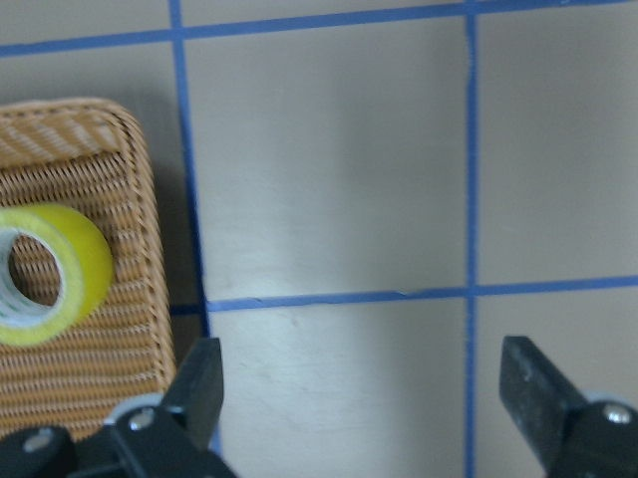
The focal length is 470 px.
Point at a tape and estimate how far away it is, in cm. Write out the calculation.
Location: (78, 248)
Endpoints: (56, 204), (56, 334)
Size in pixels = 334 − 204 = 130 px
Real size ≈ 10.4 cm
Distance from the camera = focal length × real size ÷ size in pixels = 470 × 10.4 ÷ 130 = 37.6 cm
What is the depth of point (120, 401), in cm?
42.6
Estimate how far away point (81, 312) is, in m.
0.373
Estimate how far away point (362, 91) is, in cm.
38.6
